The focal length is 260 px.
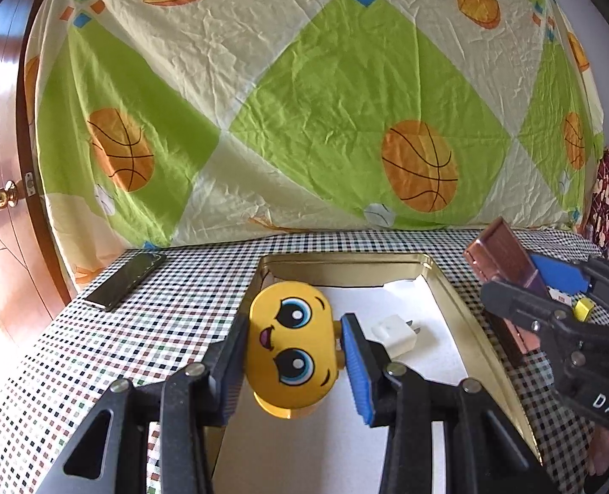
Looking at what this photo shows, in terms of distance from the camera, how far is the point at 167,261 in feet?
1.301

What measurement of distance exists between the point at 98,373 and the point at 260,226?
338 millimetres

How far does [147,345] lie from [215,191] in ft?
0.870

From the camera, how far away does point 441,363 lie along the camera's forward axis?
7.34 inches

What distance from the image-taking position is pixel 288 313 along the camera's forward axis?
113mm

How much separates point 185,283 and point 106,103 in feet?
1.132

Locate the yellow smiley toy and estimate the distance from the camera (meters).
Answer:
[287,346], 0.101 meters

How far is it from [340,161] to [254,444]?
0.373 meters

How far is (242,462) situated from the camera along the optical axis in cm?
11.9

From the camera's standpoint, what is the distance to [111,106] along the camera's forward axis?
296mm

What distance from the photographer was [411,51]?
0.990 feet

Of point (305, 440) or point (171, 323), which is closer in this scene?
point (305, 440)

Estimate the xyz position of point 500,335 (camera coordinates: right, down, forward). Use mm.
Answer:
(206, 90, 201)

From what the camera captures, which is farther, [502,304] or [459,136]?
[459,136]

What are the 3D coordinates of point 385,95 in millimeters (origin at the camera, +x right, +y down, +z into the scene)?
(125, -232, 335)

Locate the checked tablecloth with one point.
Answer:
(49, 367)

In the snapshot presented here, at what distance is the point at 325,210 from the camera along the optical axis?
439 mm

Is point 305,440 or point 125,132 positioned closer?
point 305,440

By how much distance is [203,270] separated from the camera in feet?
1.194
